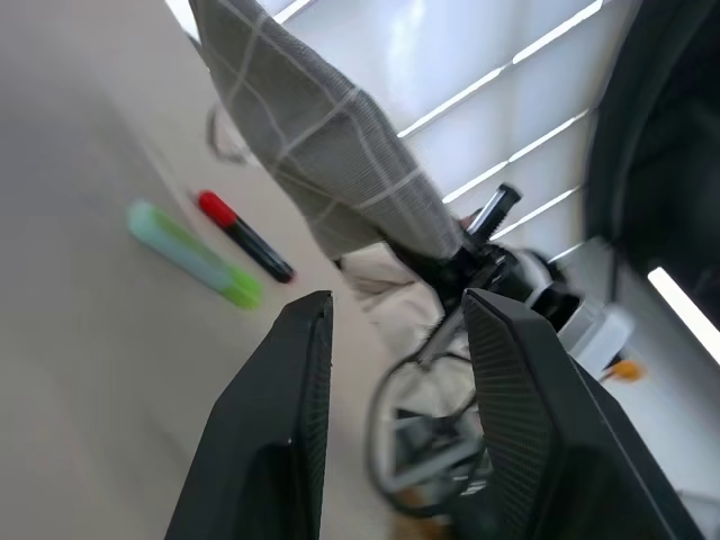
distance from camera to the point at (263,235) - 18.7 in
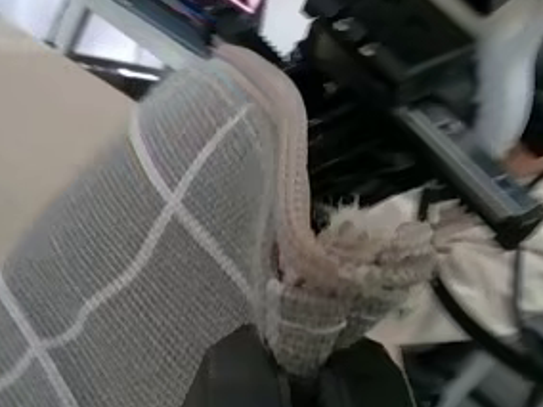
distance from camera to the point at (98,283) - 5.0 in
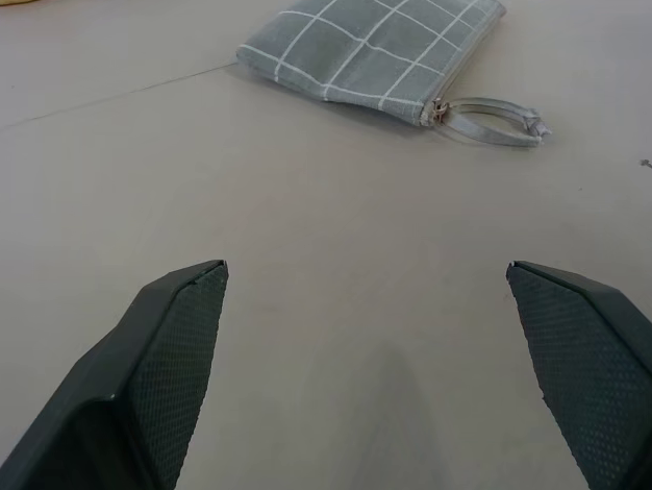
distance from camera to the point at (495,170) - 7.6 in
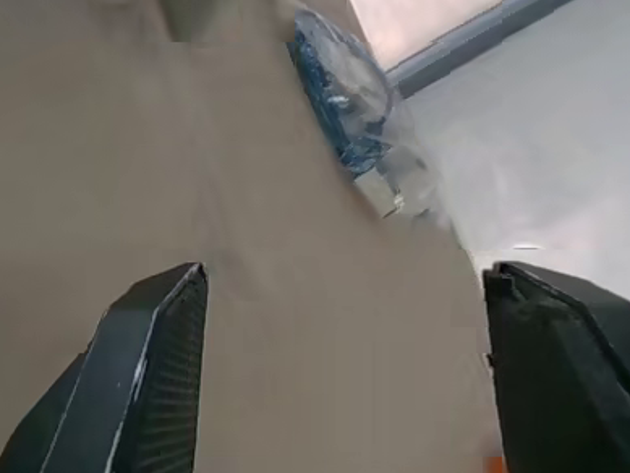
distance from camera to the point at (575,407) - 2.8 in
